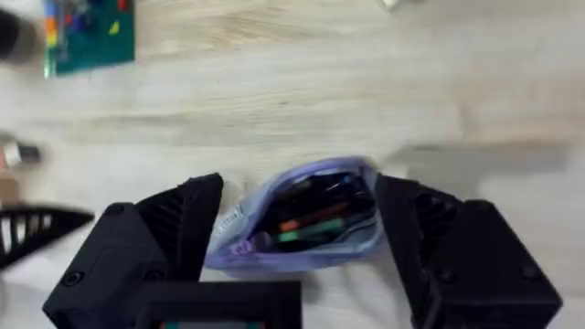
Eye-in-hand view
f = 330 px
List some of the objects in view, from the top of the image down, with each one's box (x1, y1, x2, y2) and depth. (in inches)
1. teal board: [45, 0, 134, 77]; 20.5 in
2. small bottle: [0, 8, 37, 63]; 21.8 in
3. orange marker: [0, 141, 41, 171]; 20.6 in
4. orange marker: [279, 202, 348, 232]; 14.3 in
5. green marker: [277, 218, 345, 242]; 13.6 in

